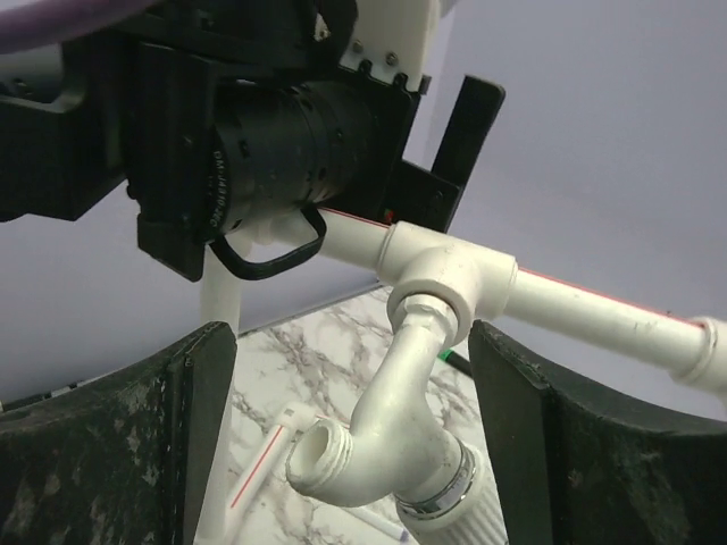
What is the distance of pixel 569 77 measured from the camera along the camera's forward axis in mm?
671

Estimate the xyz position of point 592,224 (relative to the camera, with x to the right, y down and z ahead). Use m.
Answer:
(0.357, -0.082, 0.702)

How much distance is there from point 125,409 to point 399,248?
0.485 ft

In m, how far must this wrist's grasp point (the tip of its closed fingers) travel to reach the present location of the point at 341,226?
0.08

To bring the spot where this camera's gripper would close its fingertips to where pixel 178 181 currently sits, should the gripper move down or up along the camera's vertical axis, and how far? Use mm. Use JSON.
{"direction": "up", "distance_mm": 51}

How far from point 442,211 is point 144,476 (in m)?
0.19

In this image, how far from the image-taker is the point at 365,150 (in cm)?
21.4

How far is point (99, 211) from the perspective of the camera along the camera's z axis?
527 millimetres

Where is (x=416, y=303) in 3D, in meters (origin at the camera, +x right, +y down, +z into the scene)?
(0.020, 0.011, 0.181)

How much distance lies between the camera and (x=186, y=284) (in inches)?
26.11

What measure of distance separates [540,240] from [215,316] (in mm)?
639

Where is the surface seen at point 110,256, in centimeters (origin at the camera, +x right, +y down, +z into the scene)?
(-32.7, -2.5, 56.3)

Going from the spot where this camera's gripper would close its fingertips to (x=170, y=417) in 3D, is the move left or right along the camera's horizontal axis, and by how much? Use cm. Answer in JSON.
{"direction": "left", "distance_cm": 4.0}

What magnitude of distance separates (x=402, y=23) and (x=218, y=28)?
10.0 centimetres

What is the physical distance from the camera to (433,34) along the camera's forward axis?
204mm

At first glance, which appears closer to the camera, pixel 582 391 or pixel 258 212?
pixel 582 391

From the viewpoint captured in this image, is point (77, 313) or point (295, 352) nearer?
point (77, 313)

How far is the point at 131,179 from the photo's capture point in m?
0.16

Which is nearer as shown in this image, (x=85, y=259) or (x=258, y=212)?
(x=258, y=212)

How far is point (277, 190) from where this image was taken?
6.57 inches

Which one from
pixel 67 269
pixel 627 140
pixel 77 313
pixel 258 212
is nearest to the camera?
pixel 258 212

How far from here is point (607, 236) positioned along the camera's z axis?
69.0 centimetres

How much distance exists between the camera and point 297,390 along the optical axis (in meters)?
0.64

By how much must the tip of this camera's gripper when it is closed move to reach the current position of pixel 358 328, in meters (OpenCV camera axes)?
(-0.010, 0.075, 0.649)

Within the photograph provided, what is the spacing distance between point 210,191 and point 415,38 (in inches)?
4.68

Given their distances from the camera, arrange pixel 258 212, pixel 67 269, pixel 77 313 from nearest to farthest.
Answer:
pixel 258 212 → pixel 67 269 → pixel 77 313

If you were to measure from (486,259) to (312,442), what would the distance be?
0.411ft
